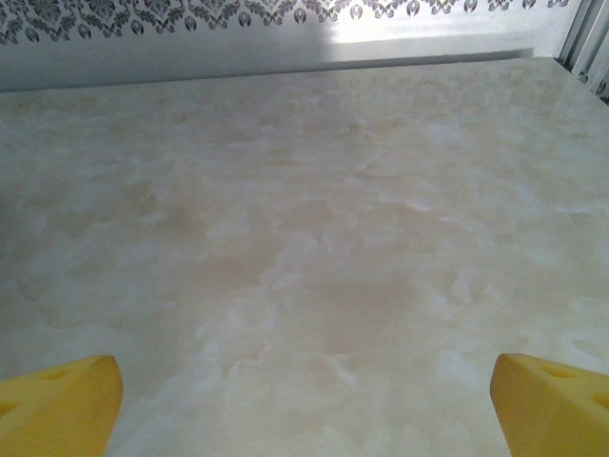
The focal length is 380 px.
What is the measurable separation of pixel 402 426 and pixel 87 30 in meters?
0.484

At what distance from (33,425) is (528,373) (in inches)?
3.82

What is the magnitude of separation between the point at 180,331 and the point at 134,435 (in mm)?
50

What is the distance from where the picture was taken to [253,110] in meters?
0.345

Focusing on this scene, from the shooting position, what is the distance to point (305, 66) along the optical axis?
43.4 cm

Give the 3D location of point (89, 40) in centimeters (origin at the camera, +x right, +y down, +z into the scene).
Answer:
(-24.1, -21.5, 41.5)

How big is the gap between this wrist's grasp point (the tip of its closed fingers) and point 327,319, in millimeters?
99

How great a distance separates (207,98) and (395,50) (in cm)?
21.8

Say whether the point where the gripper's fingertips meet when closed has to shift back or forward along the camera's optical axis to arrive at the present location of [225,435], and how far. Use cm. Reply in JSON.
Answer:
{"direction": "forward", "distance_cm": 6.2}

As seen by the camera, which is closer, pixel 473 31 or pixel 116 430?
pixel 116 430

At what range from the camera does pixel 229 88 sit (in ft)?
1.250

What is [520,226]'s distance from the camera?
8.91 inches

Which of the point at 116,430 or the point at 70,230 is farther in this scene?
the point at 70,230

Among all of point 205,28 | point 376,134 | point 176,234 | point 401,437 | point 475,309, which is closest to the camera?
point 401,437

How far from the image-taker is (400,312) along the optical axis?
19.1 cm

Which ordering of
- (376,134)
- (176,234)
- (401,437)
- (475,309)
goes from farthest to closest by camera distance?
(376,134) > (176,234) > (475,309) > (401,437)

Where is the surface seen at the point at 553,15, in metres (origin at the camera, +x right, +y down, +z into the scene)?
(0.266, -0.232, 0.396)

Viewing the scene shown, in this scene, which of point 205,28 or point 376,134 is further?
point 205,28

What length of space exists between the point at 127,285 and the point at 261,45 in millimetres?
321

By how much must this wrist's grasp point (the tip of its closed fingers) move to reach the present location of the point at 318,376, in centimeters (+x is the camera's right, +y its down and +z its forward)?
(0.6, 3.0, 7.7)

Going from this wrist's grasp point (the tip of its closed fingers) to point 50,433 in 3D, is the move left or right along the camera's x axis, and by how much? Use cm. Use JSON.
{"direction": "left", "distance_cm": 4.8}

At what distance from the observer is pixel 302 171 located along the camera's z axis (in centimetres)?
27.8

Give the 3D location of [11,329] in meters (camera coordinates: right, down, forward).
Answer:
(-0.157, 0.052, 0.198)

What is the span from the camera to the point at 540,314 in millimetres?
185

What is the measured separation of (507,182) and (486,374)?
0.475 feet

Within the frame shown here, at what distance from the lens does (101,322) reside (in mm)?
198

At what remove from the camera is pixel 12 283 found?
220 millimetres
